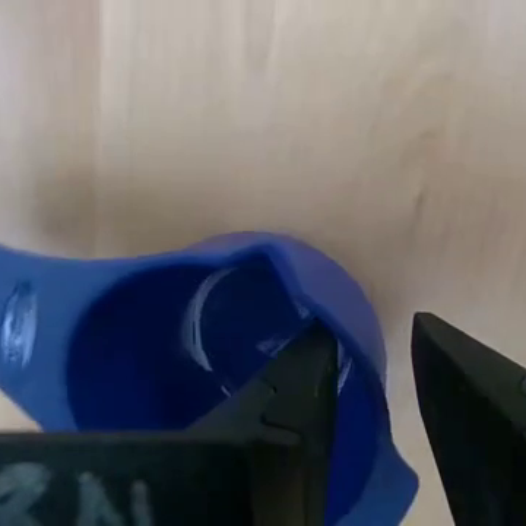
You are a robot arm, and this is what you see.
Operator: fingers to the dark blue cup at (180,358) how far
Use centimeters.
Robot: About 5.4 centimeters.
